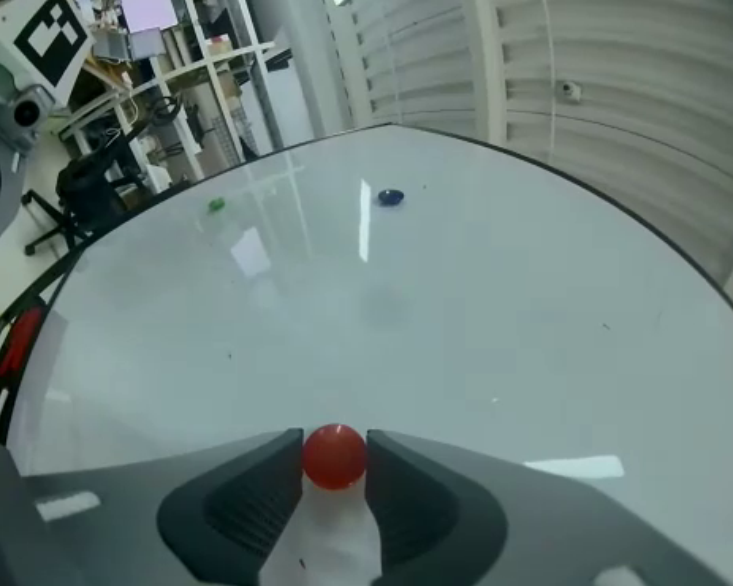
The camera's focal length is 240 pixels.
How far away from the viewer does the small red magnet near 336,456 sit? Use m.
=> 0.091 m
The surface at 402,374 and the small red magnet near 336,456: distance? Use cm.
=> 6.0 cm
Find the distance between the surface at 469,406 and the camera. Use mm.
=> 118 mm
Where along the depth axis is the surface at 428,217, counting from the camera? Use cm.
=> 25.1 cm
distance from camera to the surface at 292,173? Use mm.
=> 392 mm
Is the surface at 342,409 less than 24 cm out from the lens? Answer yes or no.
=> Yes
